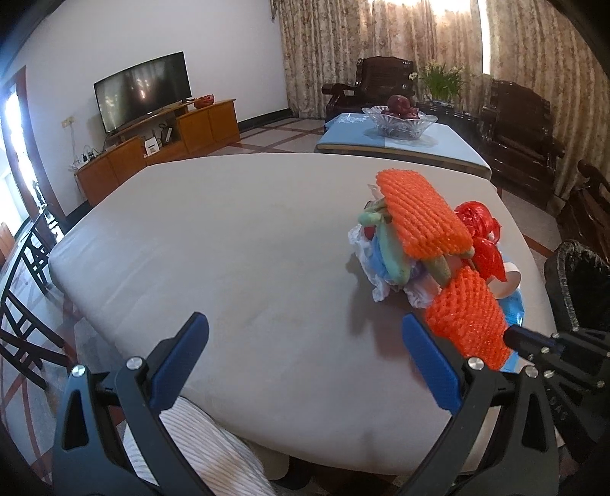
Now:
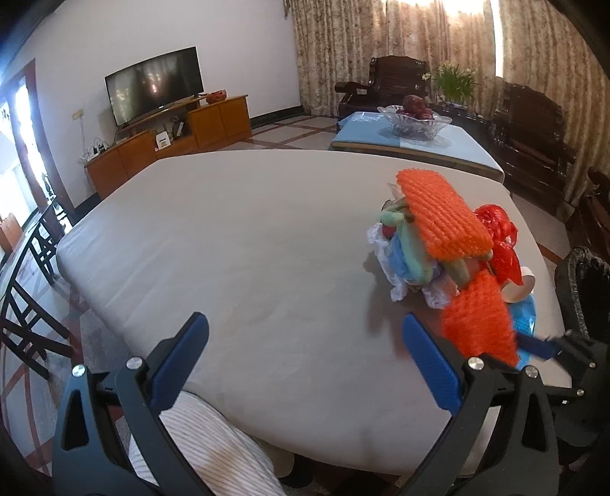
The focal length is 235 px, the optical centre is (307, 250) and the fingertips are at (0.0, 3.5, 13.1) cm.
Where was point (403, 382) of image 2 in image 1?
[391, 383]
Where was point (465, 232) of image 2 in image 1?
[442, 230]
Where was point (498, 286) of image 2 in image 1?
[482, 283]
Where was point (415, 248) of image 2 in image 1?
[393, 248]
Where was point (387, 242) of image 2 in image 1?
[368, 242]
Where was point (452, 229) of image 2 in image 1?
[429, 228]
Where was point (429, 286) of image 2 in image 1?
[410, 286]
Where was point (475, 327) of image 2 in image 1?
[460, 326]
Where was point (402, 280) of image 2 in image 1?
[383, 280]
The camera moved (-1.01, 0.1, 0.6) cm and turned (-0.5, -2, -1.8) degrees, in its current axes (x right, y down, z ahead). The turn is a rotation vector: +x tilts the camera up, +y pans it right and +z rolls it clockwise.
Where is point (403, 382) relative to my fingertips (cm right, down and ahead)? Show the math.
Match in image 1: (391, 383)
Lens distortion: too large to triangulate
Estimated depth ≈ 18.2 cm
Right of the camera ≈ 9.0 cm
Down from the camera ≈ 12.5 cm
From the fingertips = (right, down, depth) - fingertips = (9.0, 12.5, 18.2) - (0.0, 3.5, 13.1) = (9.0, 9.0, 5.1) cm
Would closing now pinch that exact spot? no
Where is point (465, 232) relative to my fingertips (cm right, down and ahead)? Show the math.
Match in image 1: (442, 230)
Lens distortion: too large to triangulate
Estimated depth ≈ 16.0 cm
Right of the camera ≈ 13.0 cm
Down from the camera ≈ -1.4 cm
From the fingertips = (right, down, depth) - fingertips = (13.0, -1.4, 16.0) - (0.0, 3.5, 13.1) = (13.0, -4.9, 2.9) cm
Would closing now pinch that exact spot? no
